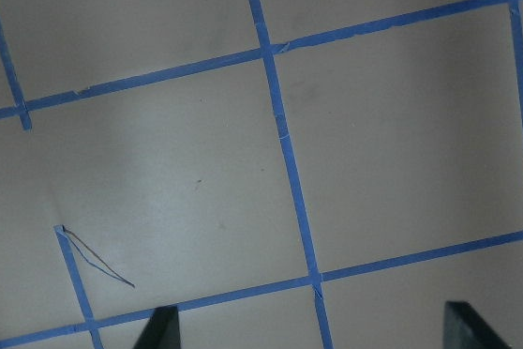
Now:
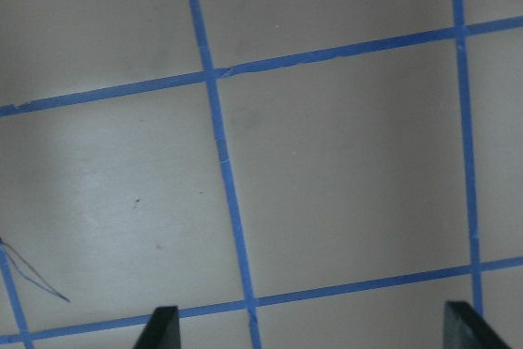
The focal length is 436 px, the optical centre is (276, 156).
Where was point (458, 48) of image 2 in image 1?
[512, 12]
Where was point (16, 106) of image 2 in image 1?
[76, 92]
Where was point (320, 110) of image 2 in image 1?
[377, 80]
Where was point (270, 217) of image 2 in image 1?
[331, 190]
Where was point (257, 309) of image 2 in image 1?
[322, 284]
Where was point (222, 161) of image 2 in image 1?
[282, 137]
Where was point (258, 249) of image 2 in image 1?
[320, 223]
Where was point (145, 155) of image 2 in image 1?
[206, 135]
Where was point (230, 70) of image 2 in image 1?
[287, 45]
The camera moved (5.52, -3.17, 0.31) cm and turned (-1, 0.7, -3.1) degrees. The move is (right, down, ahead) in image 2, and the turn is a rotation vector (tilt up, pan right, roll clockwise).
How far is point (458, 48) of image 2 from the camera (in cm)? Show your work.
Match in image 1: (512, 12)
Lens distortion: small
Without the rotation = (512, 12) rotated by (1, -0.7, 3.1) degrees = (514, 17)
Parallax in x = 514 - 458 = 56 px
Pixels from centre = 514 - 276 = 238 px
Depth = (focal length * move right - pixels from centre * move ahead) / parallax = (436 * 5.52 - 238 * 0.31) / 56 = (2406.72 - 73.78) / 56 = 2332.94 / 56 = 41.7 cm
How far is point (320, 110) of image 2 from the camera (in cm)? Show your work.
Match in image 1: (377, 80)
Lens distortion: small
Without the rotation = (377, 80) rotated by (1, -0.7, 3.1) degrees = (376, 78)
Parallax in x = 376 - 320 = 56 px
Pixels from centre = 376 - 276 = 100 px
Depth = (focal length * move right - pixels from centre * move ahead) / parallax = (436 * 5.52 - 100 * 0.31) / 56 = (2406.72 - 31) / 56 = 2375.72 / 56 = 42.4 cm
